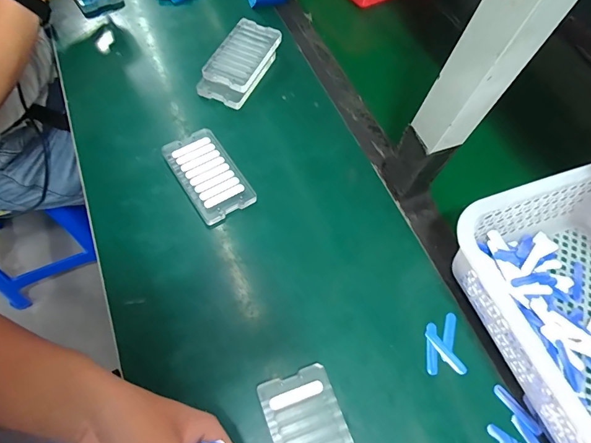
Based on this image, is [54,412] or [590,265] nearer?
[54,412]

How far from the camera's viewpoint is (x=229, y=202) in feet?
1.421

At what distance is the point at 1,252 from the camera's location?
1116 mm

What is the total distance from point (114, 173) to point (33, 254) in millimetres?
973

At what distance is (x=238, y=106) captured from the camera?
1.686ft

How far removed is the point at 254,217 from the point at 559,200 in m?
0.340

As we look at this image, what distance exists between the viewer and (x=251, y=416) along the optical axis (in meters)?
0.337

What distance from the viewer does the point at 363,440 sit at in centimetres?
34.8

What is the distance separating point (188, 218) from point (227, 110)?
6.94 inches

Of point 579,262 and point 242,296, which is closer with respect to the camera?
point 242,296

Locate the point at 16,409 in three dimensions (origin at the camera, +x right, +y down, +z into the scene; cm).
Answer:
(-22.4, 15.0, 28.2)

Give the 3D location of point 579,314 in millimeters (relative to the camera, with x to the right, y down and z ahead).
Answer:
(305, 101, 430)

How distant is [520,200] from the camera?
40.0 centimetres

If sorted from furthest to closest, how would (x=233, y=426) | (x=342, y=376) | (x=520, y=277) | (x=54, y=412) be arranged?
1. (x=520, y=277)
2. (x=342, y=376)
3. (x=233, y=426)
4. (x=54, y=412)

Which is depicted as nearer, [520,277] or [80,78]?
[520,277]

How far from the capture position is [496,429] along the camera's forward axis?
0.364 metres

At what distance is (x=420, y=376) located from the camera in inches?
15.01

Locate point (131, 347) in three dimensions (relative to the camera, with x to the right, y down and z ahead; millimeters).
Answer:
(-161, 123, 354)

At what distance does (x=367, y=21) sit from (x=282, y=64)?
0.704 feet

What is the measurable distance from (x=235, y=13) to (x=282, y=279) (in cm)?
43.9

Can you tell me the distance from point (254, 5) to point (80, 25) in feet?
0.898

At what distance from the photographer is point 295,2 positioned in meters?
0.616

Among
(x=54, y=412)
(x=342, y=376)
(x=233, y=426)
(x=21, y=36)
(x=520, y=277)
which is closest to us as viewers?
(x=54, y=412)
